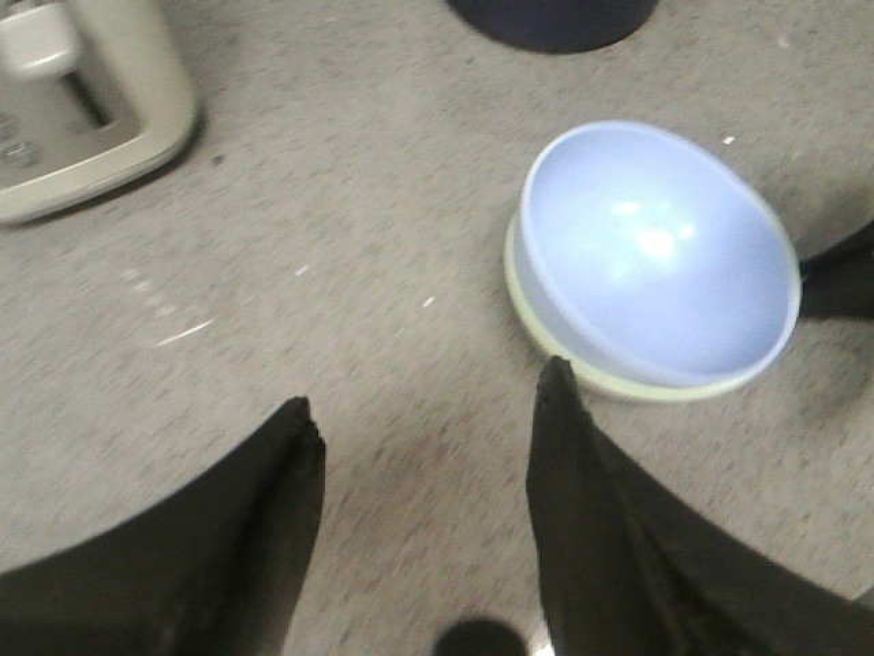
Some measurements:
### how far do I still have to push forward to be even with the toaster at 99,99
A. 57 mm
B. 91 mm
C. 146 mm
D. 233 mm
D

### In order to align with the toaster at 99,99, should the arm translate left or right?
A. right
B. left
B

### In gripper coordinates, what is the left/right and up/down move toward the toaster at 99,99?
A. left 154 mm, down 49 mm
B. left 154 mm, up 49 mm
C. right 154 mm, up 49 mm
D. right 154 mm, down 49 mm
B

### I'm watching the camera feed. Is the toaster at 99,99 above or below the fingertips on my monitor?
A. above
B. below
A

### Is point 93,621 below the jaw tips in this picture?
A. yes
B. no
A

